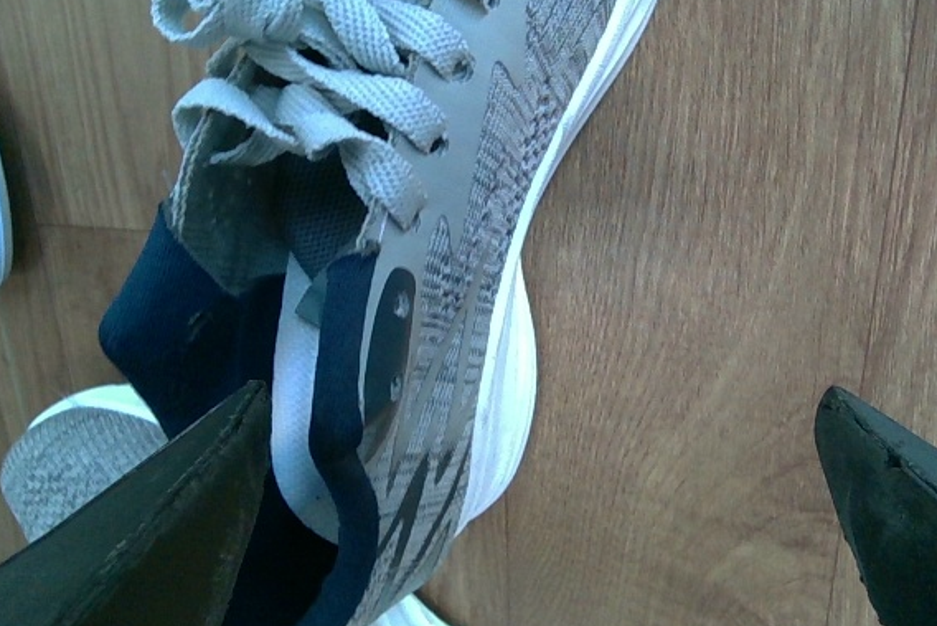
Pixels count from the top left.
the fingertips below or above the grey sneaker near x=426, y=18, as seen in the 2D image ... below
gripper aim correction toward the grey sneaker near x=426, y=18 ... left by 2 cm and up by 5 cm
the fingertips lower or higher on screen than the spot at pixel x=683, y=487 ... higher
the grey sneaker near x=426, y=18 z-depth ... 11 cm
